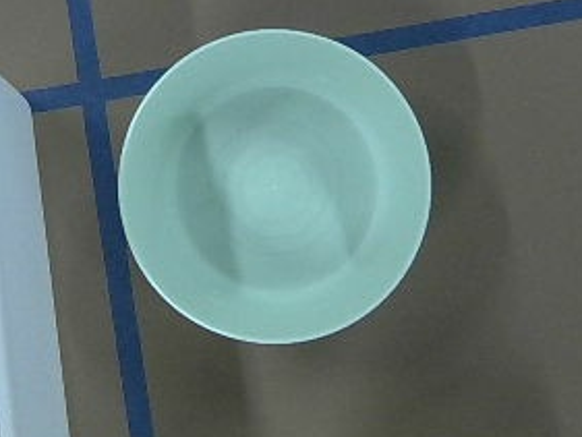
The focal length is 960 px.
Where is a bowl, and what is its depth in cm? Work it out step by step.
Pixel: (274, 185)
Endpoints: (275, 30), (275, 344)
Size in pixels = 344 - 30 = 314 px
Physical size ≈ 12.1 cm
Distance from the camera = focal length × physical size / size in pixels = 960 × 12.1 / 314 = 37.0 cm
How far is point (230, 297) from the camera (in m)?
0.396
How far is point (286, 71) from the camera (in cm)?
39.8
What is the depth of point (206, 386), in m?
0.402
